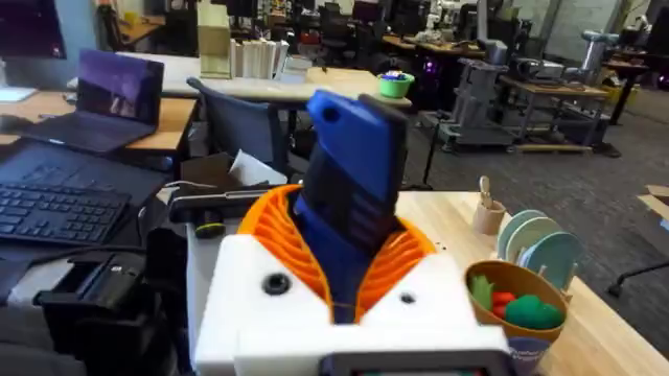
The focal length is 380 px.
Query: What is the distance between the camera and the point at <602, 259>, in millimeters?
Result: About 2480 millimeters.
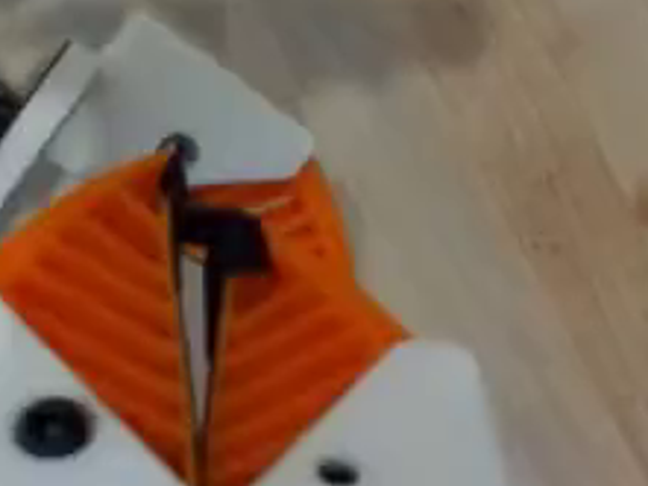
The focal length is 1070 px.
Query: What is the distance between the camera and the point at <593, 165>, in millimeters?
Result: About 441 millimeters.
